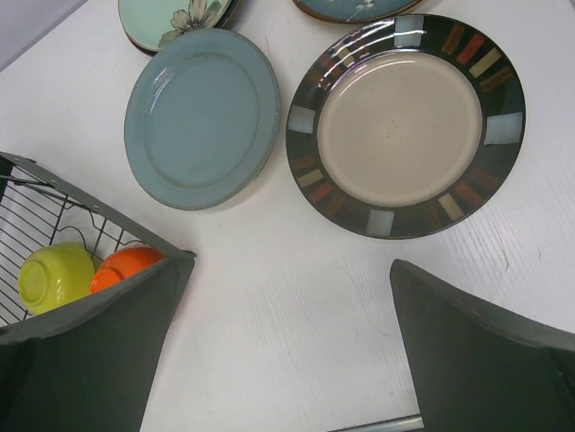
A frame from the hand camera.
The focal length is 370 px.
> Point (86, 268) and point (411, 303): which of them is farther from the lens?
Point (86, 268)
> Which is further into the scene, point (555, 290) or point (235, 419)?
Point (235, 419)
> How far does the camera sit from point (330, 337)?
15.8 inches
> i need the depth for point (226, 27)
19.3 inches
